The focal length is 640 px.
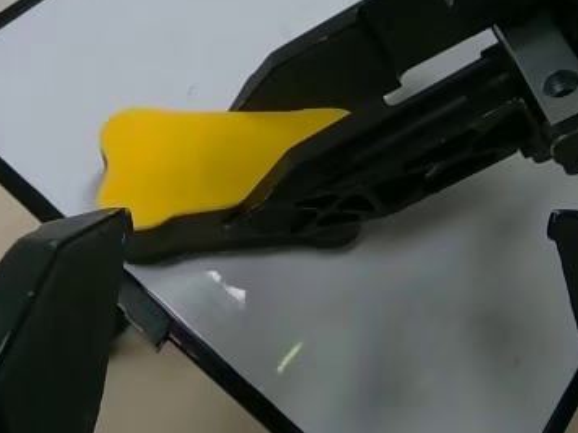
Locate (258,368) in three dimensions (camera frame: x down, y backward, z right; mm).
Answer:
(33, -140, -6)

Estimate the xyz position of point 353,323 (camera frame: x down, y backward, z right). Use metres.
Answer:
(0.024, -0.145, 0.015)

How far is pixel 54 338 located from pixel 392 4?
0.102m

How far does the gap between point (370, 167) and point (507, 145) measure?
1.01 inches

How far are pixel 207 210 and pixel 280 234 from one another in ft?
0.054

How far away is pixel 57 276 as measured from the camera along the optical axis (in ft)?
0.243

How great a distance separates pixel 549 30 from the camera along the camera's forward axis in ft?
0.362

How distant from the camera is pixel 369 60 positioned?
0.148 m

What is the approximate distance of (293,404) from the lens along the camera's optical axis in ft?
0.451

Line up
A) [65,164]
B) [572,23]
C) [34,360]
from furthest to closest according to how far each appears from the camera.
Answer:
[65,164]
[572,23]
[34,360]

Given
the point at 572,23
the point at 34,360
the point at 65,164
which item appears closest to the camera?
the point at 34,360

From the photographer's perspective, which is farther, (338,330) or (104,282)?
(338,330)

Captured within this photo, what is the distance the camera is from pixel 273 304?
0.472ft

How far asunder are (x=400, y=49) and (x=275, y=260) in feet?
0.188

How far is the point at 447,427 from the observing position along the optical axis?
0.461 ft

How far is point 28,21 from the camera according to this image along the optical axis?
16.4 centimetres

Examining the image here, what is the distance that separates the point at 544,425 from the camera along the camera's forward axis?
0.468 feet

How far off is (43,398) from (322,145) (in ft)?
0.256

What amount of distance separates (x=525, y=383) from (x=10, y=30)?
155mm

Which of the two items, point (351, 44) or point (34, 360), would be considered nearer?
point (34, 360)

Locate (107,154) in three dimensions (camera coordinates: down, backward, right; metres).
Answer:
(-0.014, -0.137, -0.039)

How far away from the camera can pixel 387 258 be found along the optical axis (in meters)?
0.150
